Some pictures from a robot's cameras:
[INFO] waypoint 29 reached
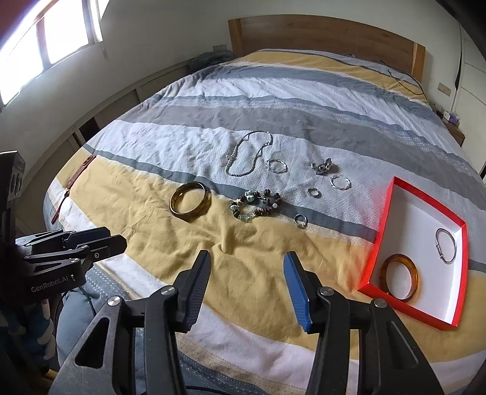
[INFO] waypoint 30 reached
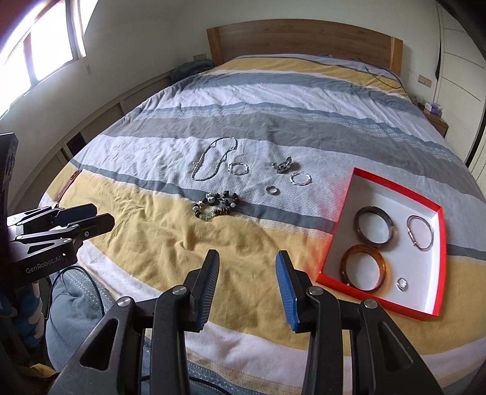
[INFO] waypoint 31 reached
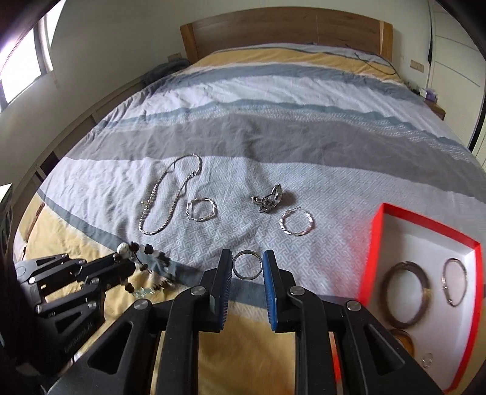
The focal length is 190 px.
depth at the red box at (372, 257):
6 inches
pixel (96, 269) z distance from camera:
5 inches
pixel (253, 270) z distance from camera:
7 inches
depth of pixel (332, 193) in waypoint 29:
12 inches
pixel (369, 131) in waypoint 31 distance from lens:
12 inches
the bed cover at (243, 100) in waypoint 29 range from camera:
23 inches
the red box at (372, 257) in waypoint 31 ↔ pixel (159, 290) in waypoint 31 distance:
9 inches
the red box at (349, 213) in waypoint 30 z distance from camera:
11 inches
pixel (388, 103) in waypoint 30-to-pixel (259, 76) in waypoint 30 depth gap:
12 inches
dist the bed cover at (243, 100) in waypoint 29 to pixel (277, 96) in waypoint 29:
5 inches
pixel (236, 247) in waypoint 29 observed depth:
10 inches
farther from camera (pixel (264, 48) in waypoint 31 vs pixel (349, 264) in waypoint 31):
pixel (264, 48) in waypoint 31
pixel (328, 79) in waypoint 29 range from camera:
30 inches
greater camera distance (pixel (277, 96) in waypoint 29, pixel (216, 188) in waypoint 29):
pixel (277, 96) in waypoint 29
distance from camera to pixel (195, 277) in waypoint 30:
3 inches
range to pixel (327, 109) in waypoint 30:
21 inches
